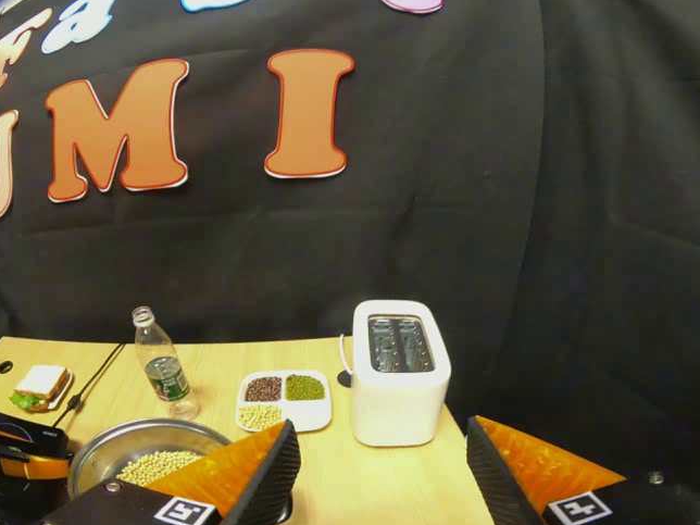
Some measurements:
Input: What's the actual width across the white toaster?
a. 11.7 centimeters
b. 6.6 centimeters
Output: a
Input: Tell me how far into the scene the white toaster sits, measured from the camera.
a. 9.9 centimeters
b. 20.9 centimeters
c. 44.2 centimeters
d. 93.2 centimeters
Output: c
Input: Give the depth of the bottle relative to the camera.
a. 39.5 centimeters
b. 20.0 centimeters
Output: a
